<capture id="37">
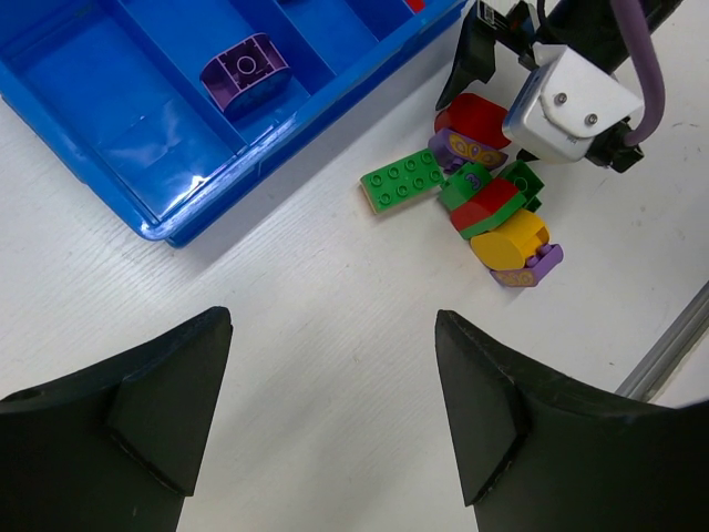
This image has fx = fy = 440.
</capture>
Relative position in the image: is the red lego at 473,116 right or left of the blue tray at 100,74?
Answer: Right
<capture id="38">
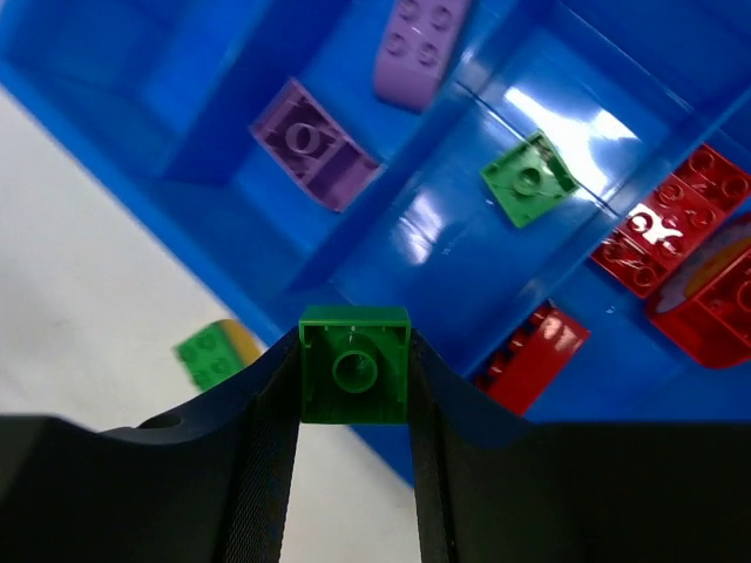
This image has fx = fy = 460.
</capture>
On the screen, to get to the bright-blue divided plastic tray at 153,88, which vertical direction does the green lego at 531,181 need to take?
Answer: Up
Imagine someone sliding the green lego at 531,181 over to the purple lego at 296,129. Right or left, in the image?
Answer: Left
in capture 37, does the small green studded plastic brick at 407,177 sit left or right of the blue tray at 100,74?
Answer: Right
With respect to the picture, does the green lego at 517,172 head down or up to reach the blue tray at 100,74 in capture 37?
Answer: Up
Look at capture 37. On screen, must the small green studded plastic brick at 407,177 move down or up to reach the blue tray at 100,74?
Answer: Up
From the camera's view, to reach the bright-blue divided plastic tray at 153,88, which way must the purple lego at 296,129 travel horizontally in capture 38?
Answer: Left
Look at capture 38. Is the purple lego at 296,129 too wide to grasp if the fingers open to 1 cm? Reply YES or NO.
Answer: YES
